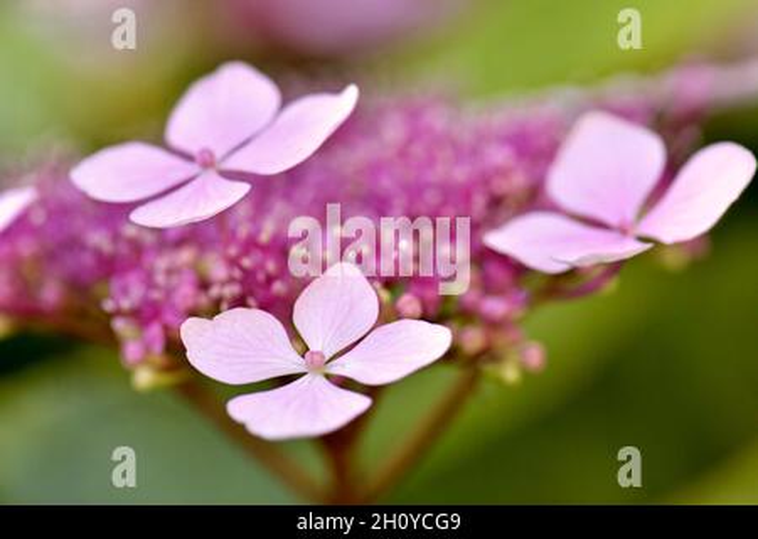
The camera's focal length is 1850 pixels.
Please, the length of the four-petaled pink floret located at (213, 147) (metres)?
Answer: approximately 0.028 m
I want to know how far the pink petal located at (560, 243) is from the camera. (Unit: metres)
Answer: approximately 0.176 m
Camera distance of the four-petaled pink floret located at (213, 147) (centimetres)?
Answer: approximately 18.0 cm
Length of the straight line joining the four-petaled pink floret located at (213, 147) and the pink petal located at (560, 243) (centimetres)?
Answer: approximately 3.5 cm
